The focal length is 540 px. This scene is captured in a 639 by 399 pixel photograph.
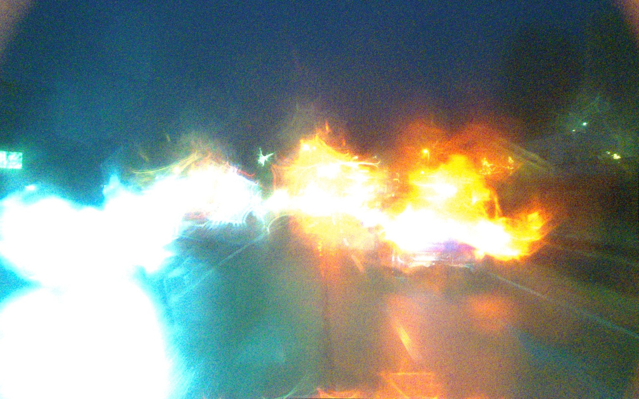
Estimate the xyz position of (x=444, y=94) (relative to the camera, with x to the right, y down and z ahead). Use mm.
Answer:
(6134, -4951, 27456)

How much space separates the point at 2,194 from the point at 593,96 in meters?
52.2

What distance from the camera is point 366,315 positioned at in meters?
6.94

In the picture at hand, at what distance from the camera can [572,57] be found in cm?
1164

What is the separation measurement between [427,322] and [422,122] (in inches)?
867

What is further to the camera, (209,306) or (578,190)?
(578,190)

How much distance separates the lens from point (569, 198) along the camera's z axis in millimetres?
23675

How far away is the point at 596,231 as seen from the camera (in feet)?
72.2

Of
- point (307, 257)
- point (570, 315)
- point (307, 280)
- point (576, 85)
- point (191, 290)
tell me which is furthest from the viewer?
point (307, 257)

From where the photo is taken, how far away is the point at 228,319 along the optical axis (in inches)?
272

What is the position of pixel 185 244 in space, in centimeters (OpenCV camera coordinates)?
(-366, 121, 1415)

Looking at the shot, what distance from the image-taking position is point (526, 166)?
87.2 ft

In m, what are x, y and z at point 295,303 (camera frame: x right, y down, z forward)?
(-0.42, 1.47, 7.73)

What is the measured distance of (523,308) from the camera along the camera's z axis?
7.64 metres

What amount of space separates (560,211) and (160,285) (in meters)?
20.1

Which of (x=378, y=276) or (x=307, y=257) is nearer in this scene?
(x=378, y=276)

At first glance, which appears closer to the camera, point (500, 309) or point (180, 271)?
point (500, 309)

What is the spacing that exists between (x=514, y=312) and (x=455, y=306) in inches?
30.7

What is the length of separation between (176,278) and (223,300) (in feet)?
6.63

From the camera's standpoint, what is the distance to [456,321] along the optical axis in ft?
22.2

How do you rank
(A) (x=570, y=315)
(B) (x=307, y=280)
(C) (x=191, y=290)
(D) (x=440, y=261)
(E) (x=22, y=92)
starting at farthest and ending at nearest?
1. (E) (x=22, y=92)
2. (B) (x=307, y=280)
3. (D) (x=440, y=261)
4. (C) (x=191, y=290)
5. (A) (x=570, y=315)

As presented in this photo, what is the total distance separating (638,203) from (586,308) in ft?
48.6

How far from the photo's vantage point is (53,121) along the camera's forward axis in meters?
23.2
